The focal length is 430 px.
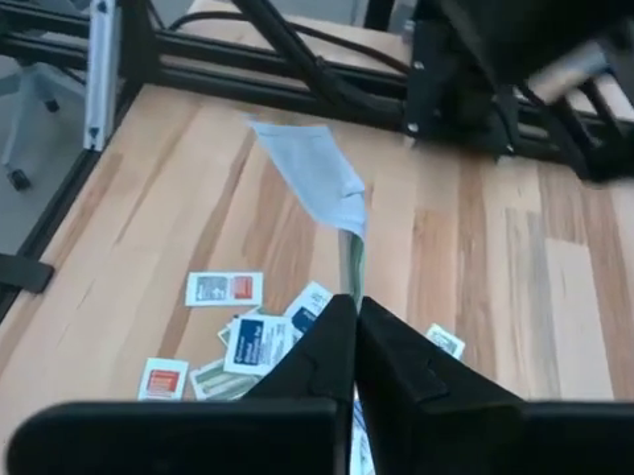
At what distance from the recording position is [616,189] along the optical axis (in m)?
0.467

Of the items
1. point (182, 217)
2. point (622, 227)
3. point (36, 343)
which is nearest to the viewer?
point (36, 343)

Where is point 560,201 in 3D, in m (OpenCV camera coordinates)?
(0.256, -0.038, 0.451)

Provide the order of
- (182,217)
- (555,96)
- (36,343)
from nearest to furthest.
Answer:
(555,96) → (36,343) → (182,217)

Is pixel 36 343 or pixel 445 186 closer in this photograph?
pixel 36 343

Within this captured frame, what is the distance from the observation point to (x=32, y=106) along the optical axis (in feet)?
4.898

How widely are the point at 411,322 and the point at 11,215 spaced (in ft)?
4.677

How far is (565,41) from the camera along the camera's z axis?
123mm

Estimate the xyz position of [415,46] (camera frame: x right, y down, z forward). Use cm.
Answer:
(11.9, -23.1, 51.8)

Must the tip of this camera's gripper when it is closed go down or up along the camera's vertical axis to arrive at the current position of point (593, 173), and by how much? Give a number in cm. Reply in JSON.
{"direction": "up", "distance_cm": 4.2}

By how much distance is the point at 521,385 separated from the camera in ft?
1.133

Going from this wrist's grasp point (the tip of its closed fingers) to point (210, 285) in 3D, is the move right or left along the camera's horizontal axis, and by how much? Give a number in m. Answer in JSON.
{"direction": "left", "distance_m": 0.100}

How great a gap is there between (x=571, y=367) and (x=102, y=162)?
0.467 m

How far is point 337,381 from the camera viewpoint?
0.063 metres

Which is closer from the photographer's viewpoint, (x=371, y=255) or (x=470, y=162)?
(x=371, y=255)

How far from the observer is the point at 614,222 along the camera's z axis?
44.2cm

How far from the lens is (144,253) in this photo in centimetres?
37.5

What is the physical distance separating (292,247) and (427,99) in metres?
0.228

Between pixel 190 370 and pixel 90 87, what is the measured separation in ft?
0.958

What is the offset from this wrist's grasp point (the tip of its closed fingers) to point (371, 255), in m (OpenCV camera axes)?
(0.041, -0.002, 0.287)

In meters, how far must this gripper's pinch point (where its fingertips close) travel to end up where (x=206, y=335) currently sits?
0.261

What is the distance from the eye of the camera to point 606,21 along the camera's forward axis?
0.392 ft

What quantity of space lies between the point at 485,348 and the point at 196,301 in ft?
0.805

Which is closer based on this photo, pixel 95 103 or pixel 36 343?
pixel 36 343

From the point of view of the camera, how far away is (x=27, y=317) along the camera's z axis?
33.7 centimetres

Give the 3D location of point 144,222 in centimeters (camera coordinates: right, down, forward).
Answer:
(-15.8, -1.4, 39.1)

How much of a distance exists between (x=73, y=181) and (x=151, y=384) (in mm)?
216
